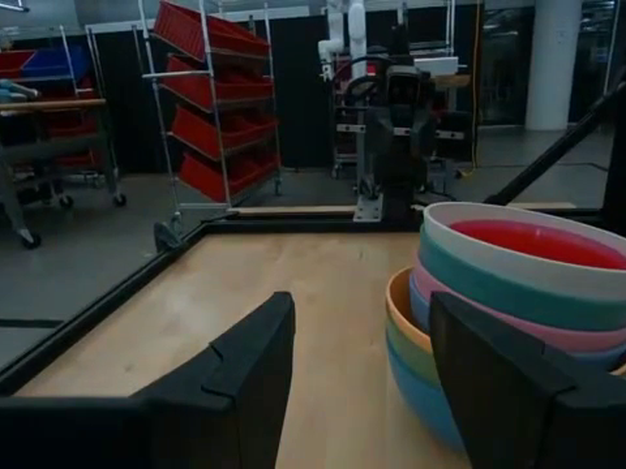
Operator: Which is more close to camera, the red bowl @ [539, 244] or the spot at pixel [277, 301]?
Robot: spot at pixel [277, 301]
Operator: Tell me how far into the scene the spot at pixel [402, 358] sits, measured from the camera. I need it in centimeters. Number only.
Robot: 28.5
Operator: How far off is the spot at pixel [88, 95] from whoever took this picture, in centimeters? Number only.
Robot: 461.5
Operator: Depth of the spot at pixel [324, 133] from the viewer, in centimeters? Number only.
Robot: 457.9
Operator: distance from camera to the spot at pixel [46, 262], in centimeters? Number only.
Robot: 273.4
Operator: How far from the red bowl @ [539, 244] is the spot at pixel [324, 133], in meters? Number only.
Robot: 4.388
